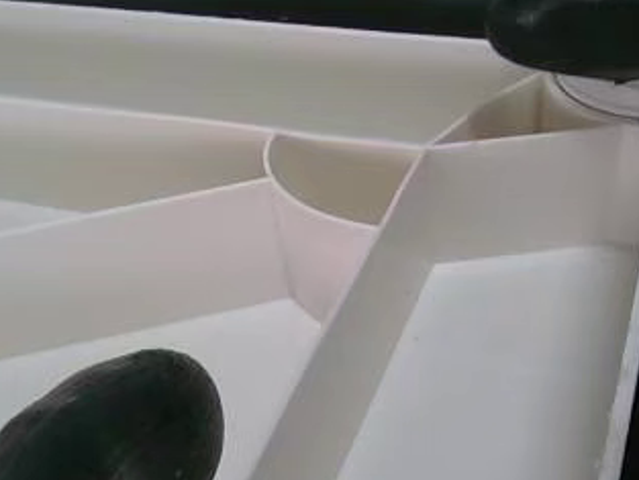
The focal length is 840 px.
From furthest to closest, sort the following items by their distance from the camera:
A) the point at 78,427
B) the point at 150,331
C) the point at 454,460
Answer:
1. the point at 150,331
2. the point at 454,460
3. the point at 78,427

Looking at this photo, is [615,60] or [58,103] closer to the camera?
[615,60]

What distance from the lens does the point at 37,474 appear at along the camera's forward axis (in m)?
0.070

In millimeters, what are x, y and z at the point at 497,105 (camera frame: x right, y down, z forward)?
(44, -33, 204)

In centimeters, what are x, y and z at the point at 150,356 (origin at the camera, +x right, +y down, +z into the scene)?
(-1.9, 1.3, 9.6)

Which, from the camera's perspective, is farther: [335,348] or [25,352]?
[25,352]

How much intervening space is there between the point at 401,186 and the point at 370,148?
12 mm

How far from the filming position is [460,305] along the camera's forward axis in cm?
18.6

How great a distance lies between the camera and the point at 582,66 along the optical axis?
17.7cm

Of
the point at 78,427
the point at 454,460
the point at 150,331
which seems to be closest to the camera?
the point at 78,427

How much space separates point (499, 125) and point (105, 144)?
0.107 m

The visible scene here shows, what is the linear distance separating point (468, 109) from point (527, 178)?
27mm

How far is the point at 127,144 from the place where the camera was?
0.235 metres

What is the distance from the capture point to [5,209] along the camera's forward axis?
0.254 metres

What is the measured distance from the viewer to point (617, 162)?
0.612 feet

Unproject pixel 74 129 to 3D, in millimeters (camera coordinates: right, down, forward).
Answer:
(-67, -30, 240)

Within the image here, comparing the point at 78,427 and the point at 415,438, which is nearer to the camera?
the point at 78,427

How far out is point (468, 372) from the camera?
16.9 cm

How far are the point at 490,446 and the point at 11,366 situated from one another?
11.7 cm

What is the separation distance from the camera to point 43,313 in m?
0.199

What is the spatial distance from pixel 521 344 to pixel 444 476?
3.9cm

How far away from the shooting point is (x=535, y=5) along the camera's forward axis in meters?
0.175

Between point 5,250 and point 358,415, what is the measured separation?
8.9 centimetres
